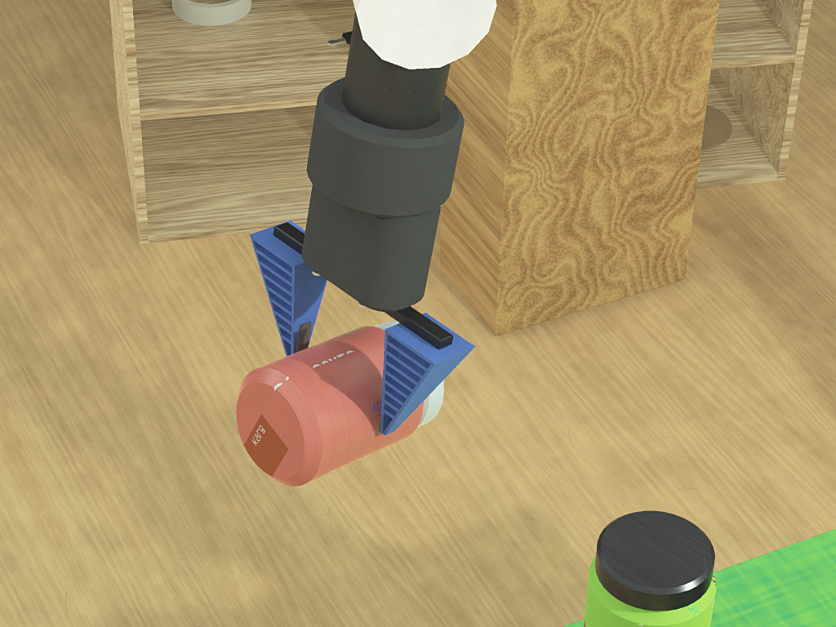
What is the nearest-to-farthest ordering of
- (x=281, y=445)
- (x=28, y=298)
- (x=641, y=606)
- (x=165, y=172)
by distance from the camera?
(x=641, y=606)
(x=281, y=445)
(x=28, y=298)
(x=165, y=172)

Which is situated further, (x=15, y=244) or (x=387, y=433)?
(x=15, y=244)

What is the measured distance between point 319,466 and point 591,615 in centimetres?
15.7

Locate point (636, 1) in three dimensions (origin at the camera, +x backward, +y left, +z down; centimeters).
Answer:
(-214.4, -21.6, -30.9)

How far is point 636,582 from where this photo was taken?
3.275ft

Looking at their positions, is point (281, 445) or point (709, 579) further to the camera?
point (281, 445)

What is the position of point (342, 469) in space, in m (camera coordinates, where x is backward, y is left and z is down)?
(-2.165, 0.076, 0.156)

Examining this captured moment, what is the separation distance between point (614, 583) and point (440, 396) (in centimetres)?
17.6

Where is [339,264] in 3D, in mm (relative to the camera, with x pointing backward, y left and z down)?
(-1064, 39, -24)

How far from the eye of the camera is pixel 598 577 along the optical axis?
3.339ft

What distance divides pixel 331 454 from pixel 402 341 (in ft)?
0.240

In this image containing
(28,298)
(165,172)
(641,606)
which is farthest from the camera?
(165,172)

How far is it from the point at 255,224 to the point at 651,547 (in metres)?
1.497

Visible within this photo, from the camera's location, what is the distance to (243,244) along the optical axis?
245.6 centimetres

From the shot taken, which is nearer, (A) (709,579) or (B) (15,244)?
(A) (709,579)

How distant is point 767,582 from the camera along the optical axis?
1.213m

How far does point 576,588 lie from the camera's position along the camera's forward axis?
80.46 inches

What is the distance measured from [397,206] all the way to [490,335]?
1320 mm

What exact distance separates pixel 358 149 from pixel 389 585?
1084 millimetres

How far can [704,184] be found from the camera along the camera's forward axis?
2.561 meters

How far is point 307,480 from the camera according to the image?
3.583ft

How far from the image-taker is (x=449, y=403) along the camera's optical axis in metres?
2.248

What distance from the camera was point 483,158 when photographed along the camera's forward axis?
2235mm
